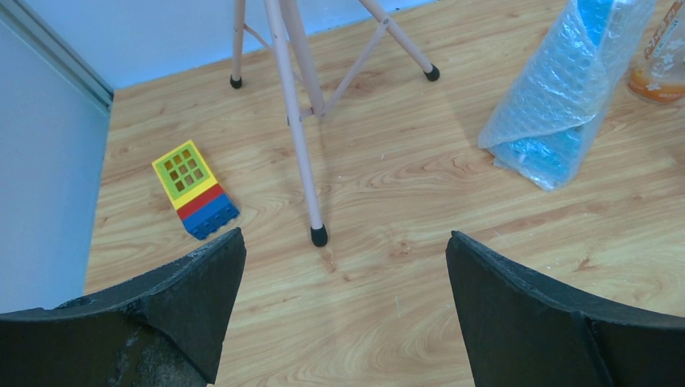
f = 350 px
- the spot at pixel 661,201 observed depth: 39.3 cm.
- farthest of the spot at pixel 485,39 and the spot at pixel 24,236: The spot at pixel 485,39.
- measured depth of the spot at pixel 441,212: 42.7 cm.
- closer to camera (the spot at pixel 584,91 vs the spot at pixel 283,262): The spot at pixel 584,91.
